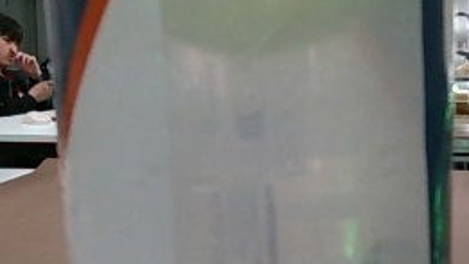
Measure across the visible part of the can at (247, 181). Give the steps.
Actual size ≈ 5.8 cm
Endpoints: (63, 181), (446, 181)
Apparent size = 446 − 63 = 383 px
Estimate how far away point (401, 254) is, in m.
0.10
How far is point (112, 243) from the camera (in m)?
0.10
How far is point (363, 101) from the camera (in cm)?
9.6
